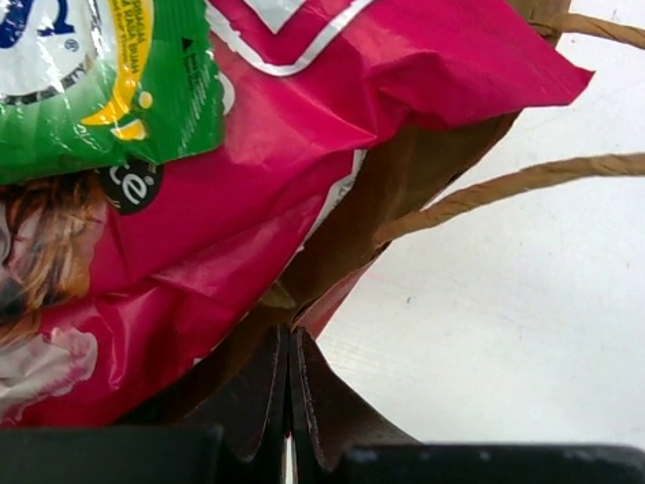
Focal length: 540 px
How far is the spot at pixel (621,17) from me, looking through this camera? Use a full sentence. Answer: The z-distance from the camera to the spot at pixel (621,17) is 43.9 centimetres.
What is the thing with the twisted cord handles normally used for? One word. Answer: Carrying
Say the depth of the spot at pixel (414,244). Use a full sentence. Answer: The scene depth at the spot at pixel (414,244) is 40.9 centimetres.
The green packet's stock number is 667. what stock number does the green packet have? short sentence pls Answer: The green packet's stock number is 667.
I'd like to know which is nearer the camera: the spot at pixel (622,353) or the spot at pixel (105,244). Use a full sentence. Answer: Checking the spot at pixel (622,353) against the spot at pixel (105,244), the one with less depth is the spot at pixel (105,244).
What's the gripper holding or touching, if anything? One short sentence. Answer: The gripper's tips are closed at the edge of the brown paper bag, but I can't tell if they're gripping it.
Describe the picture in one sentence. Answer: A dark gripper reaches toward the edge of a brown paper bag with rope-like handles, with a shiny pink-red packet and a smaller green packet on top, against a white surface.
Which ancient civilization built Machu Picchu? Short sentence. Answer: The Inca built Machu Picchu.
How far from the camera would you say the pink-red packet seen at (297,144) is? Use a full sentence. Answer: Measured from the camera, the pink-red packet seen at (297,144) is 12.1 centimetres away.
